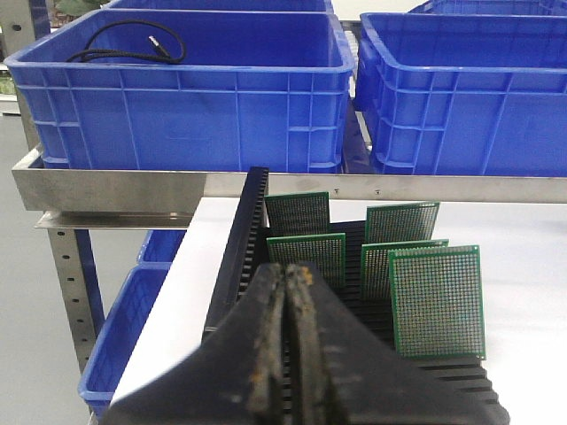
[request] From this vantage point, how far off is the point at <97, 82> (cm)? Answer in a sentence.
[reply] The camera sees the point at <97, 82> at a depth of 52.8 cm.
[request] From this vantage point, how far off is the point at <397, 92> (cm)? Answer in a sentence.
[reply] The camera sees the point at <397, 92> at a depth of 53.4 cm.
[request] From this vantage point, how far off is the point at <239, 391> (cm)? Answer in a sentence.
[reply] The camera sees the point at <239, 391> at a depth of 5.8 cm.
